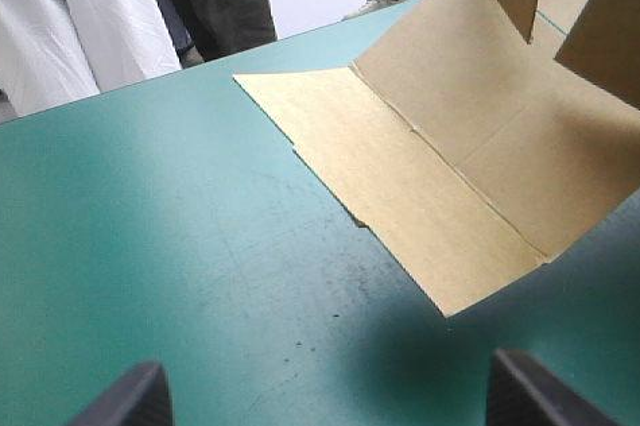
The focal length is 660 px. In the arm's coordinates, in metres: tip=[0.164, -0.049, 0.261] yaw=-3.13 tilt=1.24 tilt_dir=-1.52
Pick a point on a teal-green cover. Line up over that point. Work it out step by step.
Teal-green cover: at (99, 235)
Going straight down, the gripper lands: below the picture
Gap right in the picture ≈ -0.199 m
Gap up in the picture ≈ 0.324 m
Picture right, in the arm's axes = (cos(yaw), sin(yaw)) = (cos(-3.13), sin(-3.13)) = (-1.000, -0.012)
Picture up, in the arm's axes = (-sin(yaw), cos(yaw)) = (0.012, -1.000)
Move = gap right · picture right + gap up · picture up = -0.199 · (-1.000, -0.012) + 0.324 · (0.012, -1.000) = (0.203, -0.322) m
New position = tip + move = (0.164, -0.049) + (0.203, -0.322) = (0.367, -0.371) m
Length of the move = √(0.203² + (-0.322)²) = 0.381 m
Lined up before the move (within 0.02 m)? 0.381 ≥ 0.02, so no
